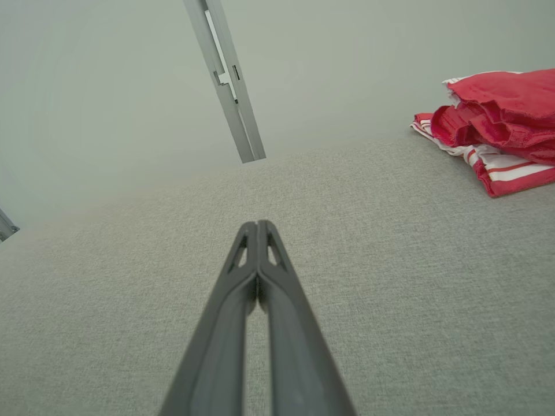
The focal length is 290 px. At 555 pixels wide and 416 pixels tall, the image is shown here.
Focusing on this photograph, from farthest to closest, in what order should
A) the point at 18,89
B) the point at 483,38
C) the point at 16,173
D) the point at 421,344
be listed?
the point at 16,173
the point at 18,89
the point at 483,38
the point at 421,344

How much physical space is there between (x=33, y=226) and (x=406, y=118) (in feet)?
2.98

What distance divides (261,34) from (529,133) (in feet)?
1.90

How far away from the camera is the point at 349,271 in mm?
244

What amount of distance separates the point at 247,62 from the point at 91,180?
2.147 ft

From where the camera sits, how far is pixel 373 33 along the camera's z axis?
65.2 cm

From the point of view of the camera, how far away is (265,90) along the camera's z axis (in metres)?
0.73

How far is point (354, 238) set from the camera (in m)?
0.27

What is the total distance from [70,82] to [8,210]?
65.4cm

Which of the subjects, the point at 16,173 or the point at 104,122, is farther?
the point at 16,173

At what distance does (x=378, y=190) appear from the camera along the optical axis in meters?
0.32

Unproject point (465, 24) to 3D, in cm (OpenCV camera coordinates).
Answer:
(40.6, -39.6, 63.7)

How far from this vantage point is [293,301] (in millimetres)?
72

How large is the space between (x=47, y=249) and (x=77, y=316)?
0.726ft

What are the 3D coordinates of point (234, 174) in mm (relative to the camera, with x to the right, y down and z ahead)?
(-71, -56, 466)

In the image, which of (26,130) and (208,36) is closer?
(208,36)

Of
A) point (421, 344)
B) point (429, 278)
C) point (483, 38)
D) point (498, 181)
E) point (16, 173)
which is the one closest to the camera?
point (421, 344)

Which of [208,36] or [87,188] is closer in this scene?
[208,36]

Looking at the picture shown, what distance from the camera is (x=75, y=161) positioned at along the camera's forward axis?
86.9 centimetres

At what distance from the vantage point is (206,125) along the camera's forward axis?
31.13 inches

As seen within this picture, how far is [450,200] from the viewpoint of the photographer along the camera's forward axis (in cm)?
28.5

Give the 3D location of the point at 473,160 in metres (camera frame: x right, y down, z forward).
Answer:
(0.192, -0.047, 0.297)

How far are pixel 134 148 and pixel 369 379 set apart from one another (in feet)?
2.85
